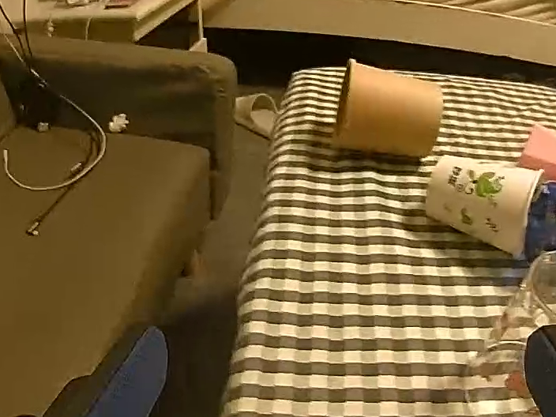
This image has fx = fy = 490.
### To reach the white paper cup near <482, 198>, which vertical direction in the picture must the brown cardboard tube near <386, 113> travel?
down

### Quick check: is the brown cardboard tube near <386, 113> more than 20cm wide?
No

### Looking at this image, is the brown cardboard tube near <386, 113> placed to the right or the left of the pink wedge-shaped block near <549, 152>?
left

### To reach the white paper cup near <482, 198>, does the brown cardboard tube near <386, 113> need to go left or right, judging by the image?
right

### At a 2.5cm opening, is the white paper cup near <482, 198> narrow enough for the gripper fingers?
No

